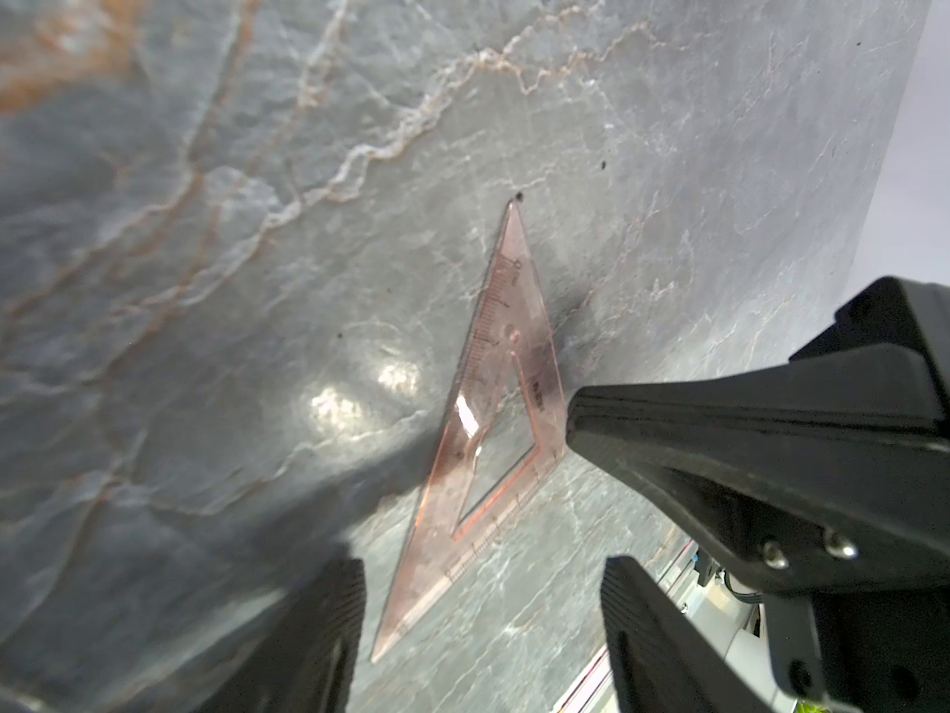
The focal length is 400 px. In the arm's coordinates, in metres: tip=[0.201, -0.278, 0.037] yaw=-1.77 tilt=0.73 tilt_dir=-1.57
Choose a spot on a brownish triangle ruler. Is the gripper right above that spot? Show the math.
Brownish triangle ruler: at (509, 345)
Spot straight below the gripper: (426, 529)
Offset right in the image ~ 0.029 m
Offset up in the image ~ 0.044 m
Image right, in the arm's axes = (cos(yaw), sin(yaw)) = (cos(-1.77), sin(-1.77)) = (-0.198, -0.980)
Image up, in the arm's axes = (-sin(yaw), cos(yaw)) = (0.980, -0.198)
Move = offset right * image right + offset up * image up = 0.029 * (-0.198, -0.980) + 0.044 * (0.980, -0.198) = (0.037, -0.037) m
New position = tip + move = (0.201, -0.278) + (0.037, -0.037) = (0.238, -0.315) m
Length of the move = sqrt(0.037**2 + (-0.037)**2) = 0.052 m
Lined up (within 0.02 m)? 0.052 >= 0.02, so no
